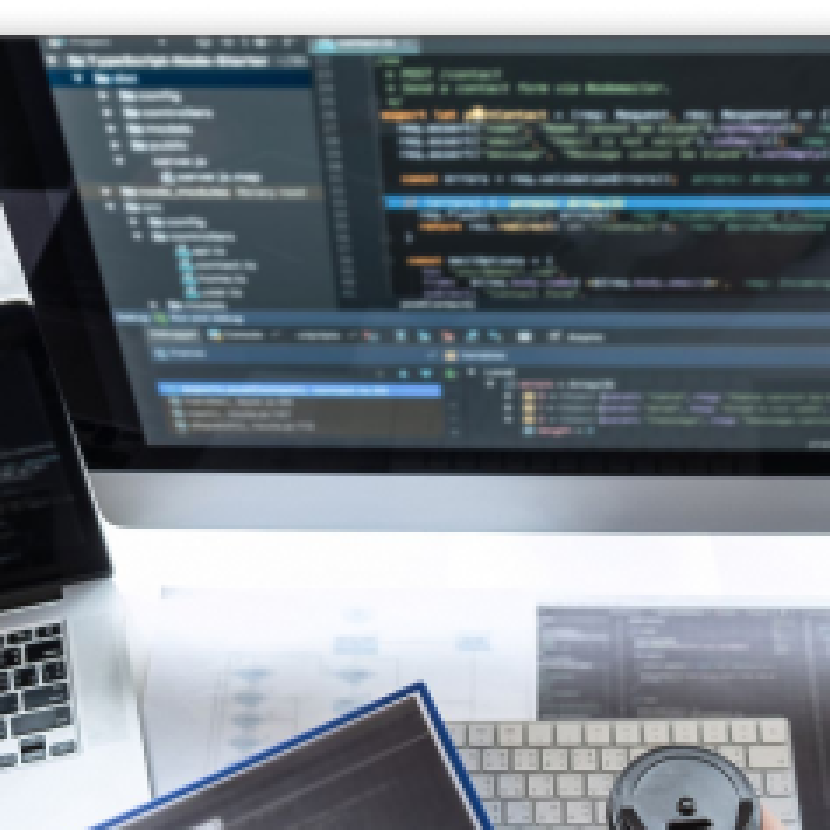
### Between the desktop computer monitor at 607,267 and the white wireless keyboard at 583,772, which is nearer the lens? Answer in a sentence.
Of the two, the white wireless keyboard at 583,772 and the desktop computer monitor at 607,267, the one nearest the camera is the desktop computer monitor.

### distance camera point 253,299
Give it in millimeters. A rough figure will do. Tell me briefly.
The camera sees point 253,299 at a depth of 920 mm.

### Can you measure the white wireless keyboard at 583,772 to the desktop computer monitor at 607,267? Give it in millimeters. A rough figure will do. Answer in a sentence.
Measured in 3D, the distance from the white wireless keyboard at 583,772 to the desktop computer monitor at 607,267 is 334 mm.

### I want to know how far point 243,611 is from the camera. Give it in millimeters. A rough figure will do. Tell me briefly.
From the lens, point 243,611 is about 1140 mm away.

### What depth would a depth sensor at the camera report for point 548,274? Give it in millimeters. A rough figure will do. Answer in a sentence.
Seen from the camera, point 548,274 lies at a depth of 904 mm.

